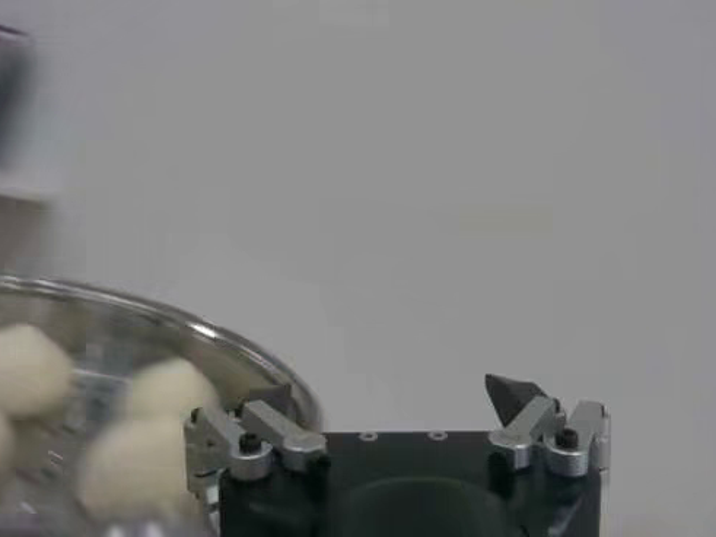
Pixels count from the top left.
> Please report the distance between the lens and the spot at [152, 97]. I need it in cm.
80.0
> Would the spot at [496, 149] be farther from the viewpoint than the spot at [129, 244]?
No.
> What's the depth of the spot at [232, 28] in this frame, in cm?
74.4
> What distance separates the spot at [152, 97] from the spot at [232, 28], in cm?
17.9
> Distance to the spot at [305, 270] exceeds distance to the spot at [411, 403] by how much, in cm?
9.2
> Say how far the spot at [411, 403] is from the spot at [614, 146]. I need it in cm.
35.5
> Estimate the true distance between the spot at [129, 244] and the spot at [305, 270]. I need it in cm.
32.7
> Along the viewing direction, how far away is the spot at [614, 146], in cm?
48.8
